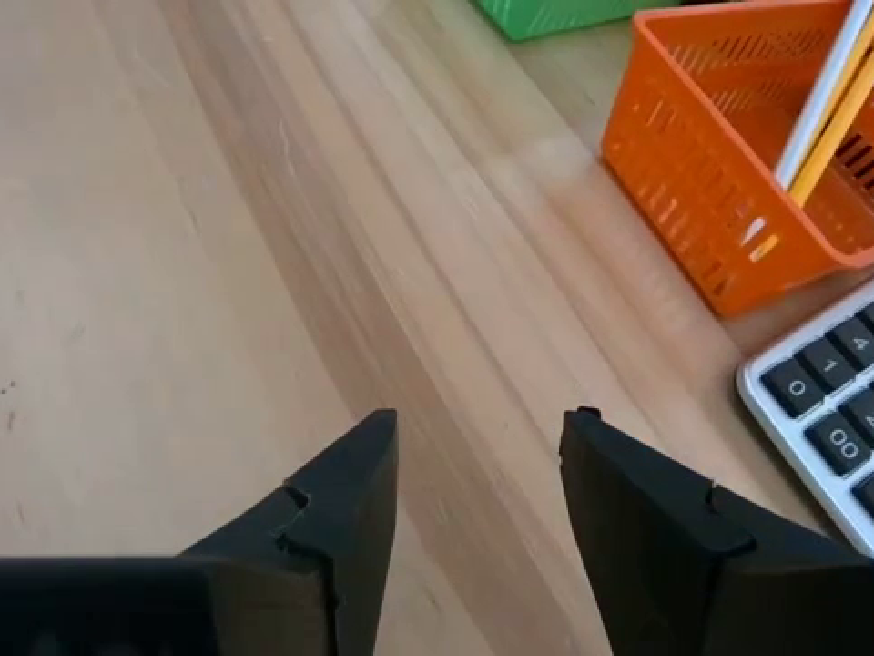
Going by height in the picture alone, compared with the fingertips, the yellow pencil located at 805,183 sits higher.
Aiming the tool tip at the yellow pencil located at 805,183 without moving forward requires 14 cm right and 3 cm up.
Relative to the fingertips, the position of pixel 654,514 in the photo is lower.
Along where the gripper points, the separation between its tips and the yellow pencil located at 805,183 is 14 cm.
